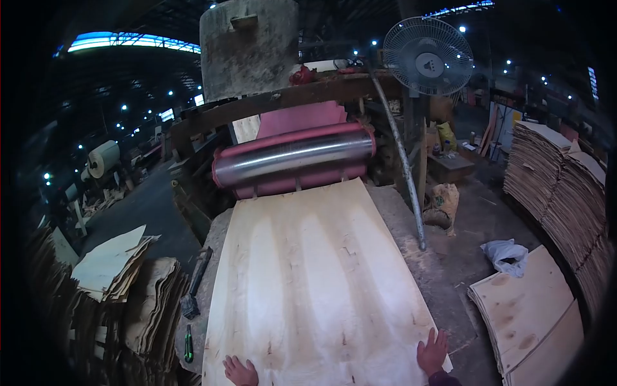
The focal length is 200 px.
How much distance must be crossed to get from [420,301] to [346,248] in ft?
1.34

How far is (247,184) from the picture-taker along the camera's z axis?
154.4 cm

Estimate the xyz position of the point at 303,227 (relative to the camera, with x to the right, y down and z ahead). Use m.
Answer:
(-0.094, 0.169, 1.049)

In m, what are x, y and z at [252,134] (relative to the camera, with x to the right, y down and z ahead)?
(-1.800, -1.625, 4.800)

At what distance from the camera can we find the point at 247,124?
4609 millimetres

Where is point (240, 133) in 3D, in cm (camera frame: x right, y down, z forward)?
(-210.9, -164.0, 468.4)

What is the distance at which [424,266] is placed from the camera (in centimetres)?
73.8

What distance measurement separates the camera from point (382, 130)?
1482 millimetres

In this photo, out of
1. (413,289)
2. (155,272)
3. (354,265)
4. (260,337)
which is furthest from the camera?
(155,272)

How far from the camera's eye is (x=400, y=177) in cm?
125.6

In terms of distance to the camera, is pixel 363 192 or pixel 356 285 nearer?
pixel 356 285

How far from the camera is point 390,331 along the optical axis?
20.57 inches

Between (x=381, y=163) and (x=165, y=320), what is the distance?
202.2cm

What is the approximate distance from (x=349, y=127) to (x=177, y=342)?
64.02 inches

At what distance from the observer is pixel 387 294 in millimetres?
648

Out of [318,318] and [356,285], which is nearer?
[318,318]

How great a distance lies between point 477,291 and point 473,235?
36.48 inches

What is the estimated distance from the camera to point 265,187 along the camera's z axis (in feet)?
4.76

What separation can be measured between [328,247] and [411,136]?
844 millimetres

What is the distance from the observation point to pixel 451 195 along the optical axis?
5.512ft

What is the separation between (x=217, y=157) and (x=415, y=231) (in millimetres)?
1352

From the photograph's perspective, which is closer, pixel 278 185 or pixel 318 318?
pixel 318 318

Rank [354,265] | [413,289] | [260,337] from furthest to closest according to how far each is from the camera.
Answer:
[354,265], [413,289], [260,337]
